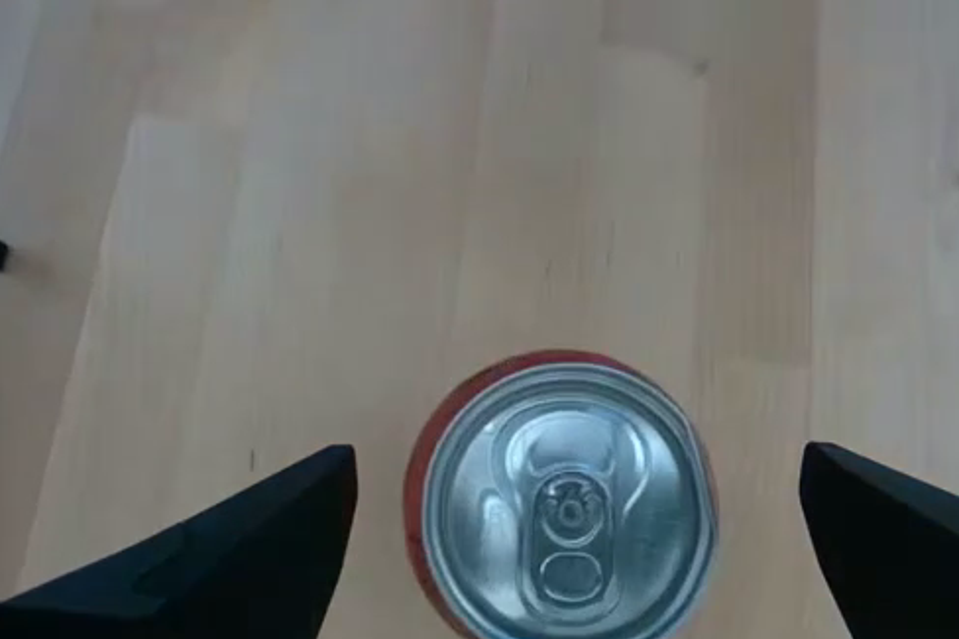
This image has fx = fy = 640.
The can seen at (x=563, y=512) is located 0.7 cm from the end effector's fingertips.
